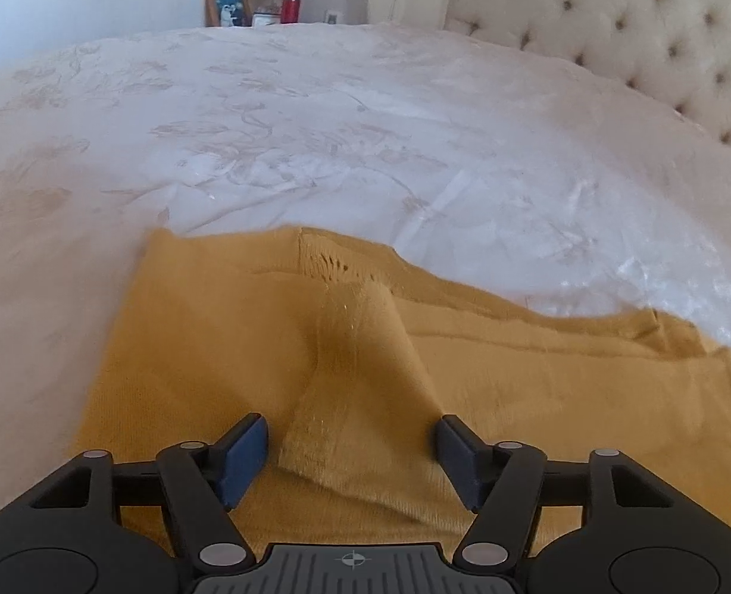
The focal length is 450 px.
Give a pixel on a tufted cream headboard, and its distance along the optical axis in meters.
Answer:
[673, 44], 0.822 meters

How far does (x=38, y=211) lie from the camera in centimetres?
20.6

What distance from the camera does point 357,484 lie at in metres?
0.125

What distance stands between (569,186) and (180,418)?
1.415ft

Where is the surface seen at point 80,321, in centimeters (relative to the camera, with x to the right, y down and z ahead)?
(-11.8, 0.9, 15.6)

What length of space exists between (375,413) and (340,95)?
435mm

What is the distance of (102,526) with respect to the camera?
0.058 meters

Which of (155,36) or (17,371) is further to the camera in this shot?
(155,36)

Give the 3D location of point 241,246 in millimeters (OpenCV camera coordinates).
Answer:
(-61, -25, 214)

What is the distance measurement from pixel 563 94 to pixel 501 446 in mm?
904

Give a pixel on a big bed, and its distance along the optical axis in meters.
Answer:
(358, 122), 0.405 meters

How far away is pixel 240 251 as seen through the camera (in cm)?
21.0

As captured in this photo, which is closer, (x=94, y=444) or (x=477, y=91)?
(x=94, y=444)

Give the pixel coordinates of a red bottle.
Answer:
(291,6)

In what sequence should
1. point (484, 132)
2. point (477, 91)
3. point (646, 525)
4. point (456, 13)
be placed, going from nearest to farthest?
point (646, 525) < point (484, 132) < point (477, 91) < point (456, 13)

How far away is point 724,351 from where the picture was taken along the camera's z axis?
25.1 centimetres

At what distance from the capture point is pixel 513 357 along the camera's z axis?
0.193m

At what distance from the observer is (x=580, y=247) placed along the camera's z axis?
31.0 cm

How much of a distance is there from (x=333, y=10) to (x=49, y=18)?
95.9 cm

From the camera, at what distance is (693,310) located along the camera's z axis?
0.293 meters
